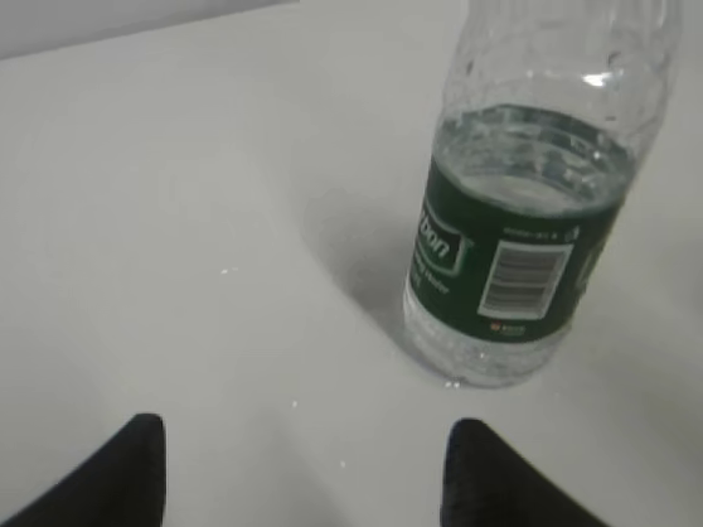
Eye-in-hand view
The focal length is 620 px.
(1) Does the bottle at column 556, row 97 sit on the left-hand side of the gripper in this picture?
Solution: no
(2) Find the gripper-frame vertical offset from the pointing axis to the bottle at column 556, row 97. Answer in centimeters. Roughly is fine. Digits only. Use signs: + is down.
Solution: -6
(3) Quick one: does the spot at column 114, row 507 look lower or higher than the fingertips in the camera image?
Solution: lower
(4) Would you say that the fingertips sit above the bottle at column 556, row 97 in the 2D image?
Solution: no
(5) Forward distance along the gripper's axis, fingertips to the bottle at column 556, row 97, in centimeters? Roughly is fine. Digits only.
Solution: 7
